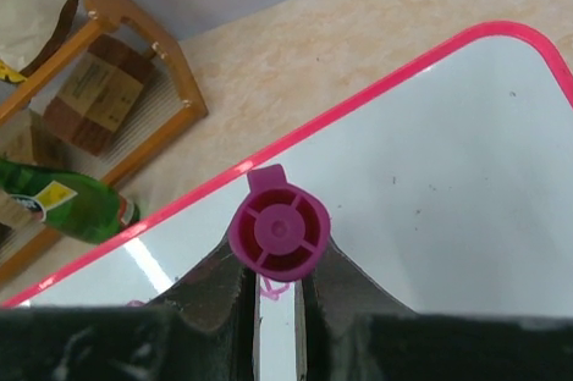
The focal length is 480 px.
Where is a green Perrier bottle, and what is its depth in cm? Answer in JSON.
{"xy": [84, 209], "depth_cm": 50.9}
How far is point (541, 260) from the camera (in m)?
0.192
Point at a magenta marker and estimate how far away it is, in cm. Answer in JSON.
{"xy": [280, 225], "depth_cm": 8.5}
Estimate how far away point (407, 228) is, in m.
0.206
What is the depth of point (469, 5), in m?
0.464
